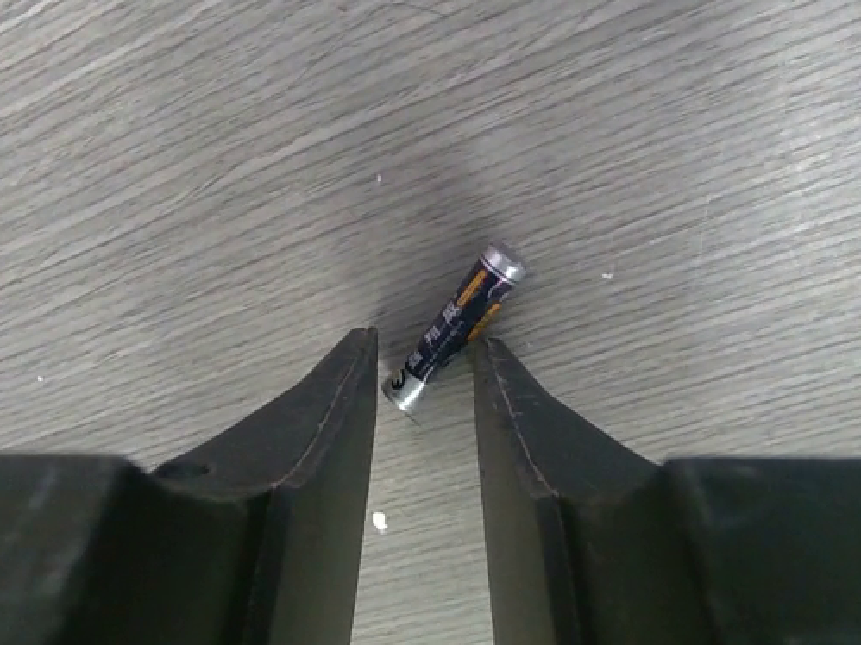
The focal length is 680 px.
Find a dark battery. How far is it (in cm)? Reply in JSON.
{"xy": [496, 273], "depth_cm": 14.1}
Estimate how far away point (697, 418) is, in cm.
14.7
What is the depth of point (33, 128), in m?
0.160
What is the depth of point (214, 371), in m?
0.165
